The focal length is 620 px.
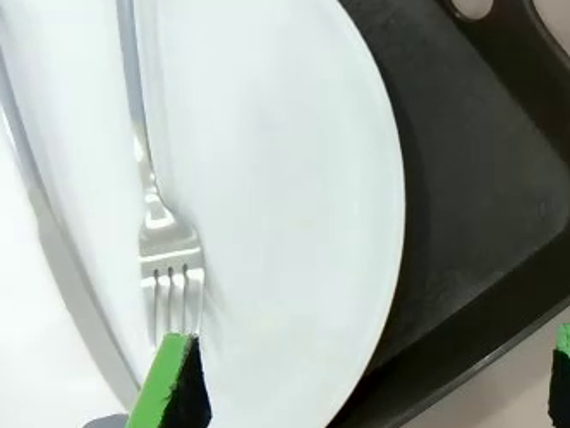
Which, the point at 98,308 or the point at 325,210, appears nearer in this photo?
the point at 325,210

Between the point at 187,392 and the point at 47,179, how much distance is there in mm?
172

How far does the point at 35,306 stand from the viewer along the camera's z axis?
26.8 cm

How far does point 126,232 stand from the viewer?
0.850 ft

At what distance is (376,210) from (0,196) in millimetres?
176

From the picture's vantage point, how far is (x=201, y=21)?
0.24 meters

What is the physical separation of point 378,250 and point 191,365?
0.10m

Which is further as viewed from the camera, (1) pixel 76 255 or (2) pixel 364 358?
(1) pixel 76 255

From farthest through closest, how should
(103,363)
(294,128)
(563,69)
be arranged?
(103,363) > (294,128) > (563,69)

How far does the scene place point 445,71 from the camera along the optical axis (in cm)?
23.7

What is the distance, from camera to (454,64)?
236mm

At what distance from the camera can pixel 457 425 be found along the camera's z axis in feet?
0.76

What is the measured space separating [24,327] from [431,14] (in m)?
0.23

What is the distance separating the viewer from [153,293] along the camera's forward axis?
25.1 cm

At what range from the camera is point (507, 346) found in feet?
0.65

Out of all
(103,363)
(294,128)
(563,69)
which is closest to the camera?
(563,69)

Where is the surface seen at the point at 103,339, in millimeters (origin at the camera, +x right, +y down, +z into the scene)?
(-79, 55, 261)

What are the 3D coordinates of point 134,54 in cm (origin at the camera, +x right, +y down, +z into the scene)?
(-6.4, -6.5, 25.1)

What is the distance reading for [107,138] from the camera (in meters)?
0.26

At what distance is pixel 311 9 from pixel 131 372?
0.17 metres

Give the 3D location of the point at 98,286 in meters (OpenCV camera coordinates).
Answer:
(-0.081, 0.032, 0.263)

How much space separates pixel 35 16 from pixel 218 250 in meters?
0.14
